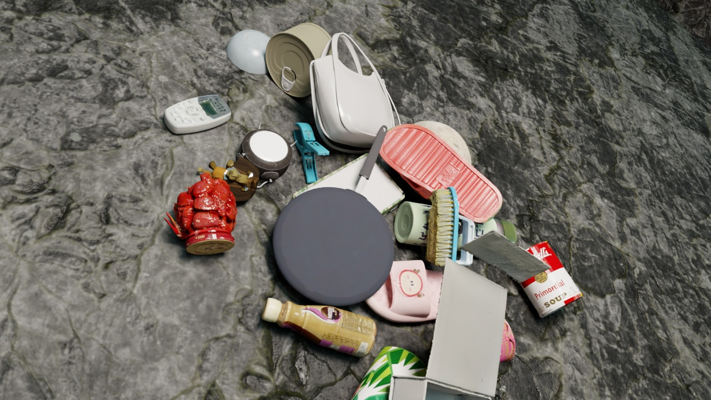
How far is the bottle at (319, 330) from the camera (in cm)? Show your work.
Edge pixels: (264, 306), (375, 340)
Real span parallel to the image plane ≈ 17.0 cm
Span in the image = sqrt((375 - 264)^2 + (340 - 306)^2) = 116 px
Focal length ≈ 510 px
Distance = focal length * real span / span in the image = 510 * 17.0 / 116 = 74.7 cm
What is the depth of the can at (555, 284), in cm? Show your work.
Edge pixels: (527, 248), (562, 307)
Real span parallel to the image plane ≈ 12.8 cm
Span in the image = sqrt((562 - 527)^2 + (307 - 248)^2) = 69 px
Distance = focal length * real span / span in the image = 510 * 12.8 / 69 = 94.6 cm
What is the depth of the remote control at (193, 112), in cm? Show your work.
Edge pixels: (164, 123), (229, 107)
Real span parallel to the image plane ≈ 11.7 cm
Span in the image = sqrt((229 - 164)^2 + (123 - 107)^2) = 67 px
Distance = focal length * real span / span in the image = 510 * 11.7 / 67 = 89.1 cm
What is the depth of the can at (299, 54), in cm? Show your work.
Edge pixels: (313, 23), (288, 94)
Real span parallel to the image plane ≈ 14.9 cm
Span in the image = sqrt((313 - 288)^2 + (94 - 23)^2) = 75 px
Distance = focal length * real span / span in the image = 510 * 14.9 / 75 = 101.3 cm
